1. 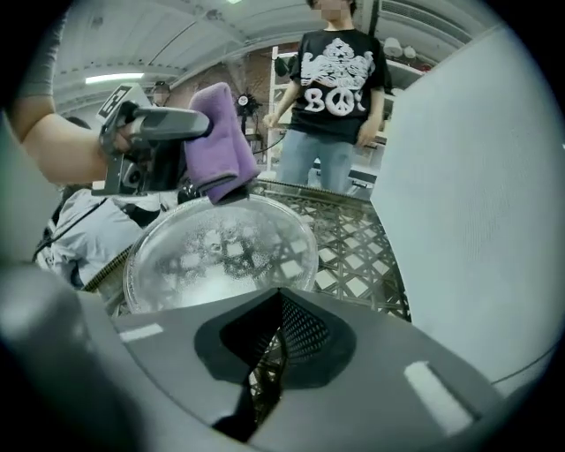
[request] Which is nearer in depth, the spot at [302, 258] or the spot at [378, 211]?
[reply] The spot at [302, 258]
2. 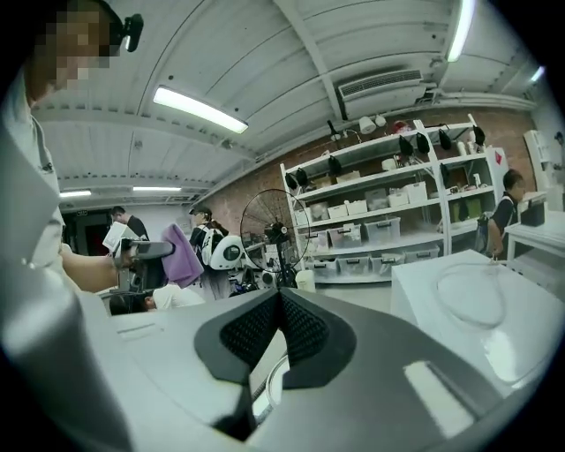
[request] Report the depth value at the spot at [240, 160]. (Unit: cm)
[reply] 286.0cm
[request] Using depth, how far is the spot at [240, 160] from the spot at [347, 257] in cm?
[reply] 293.9cm
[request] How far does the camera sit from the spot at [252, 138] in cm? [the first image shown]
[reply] 183.4cm
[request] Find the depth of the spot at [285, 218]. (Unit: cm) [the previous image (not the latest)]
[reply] 23.4cm
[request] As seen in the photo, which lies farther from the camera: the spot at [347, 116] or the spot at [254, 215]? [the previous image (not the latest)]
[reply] The spot at [347, 116]
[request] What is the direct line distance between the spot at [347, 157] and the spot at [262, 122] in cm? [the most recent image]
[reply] 144.5cm
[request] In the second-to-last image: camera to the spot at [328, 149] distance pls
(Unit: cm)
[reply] 59.1cm
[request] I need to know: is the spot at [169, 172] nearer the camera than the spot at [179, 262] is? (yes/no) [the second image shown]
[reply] No
